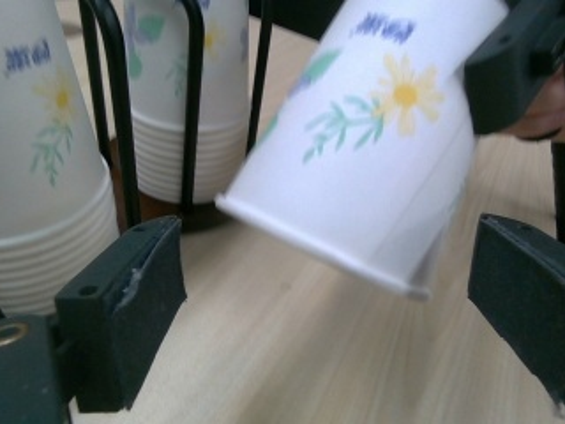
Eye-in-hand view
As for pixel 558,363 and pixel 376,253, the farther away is pixel 376,253.
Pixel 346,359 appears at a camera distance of 18.7 centimetres.
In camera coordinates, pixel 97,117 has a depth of 21.7 centimetres.
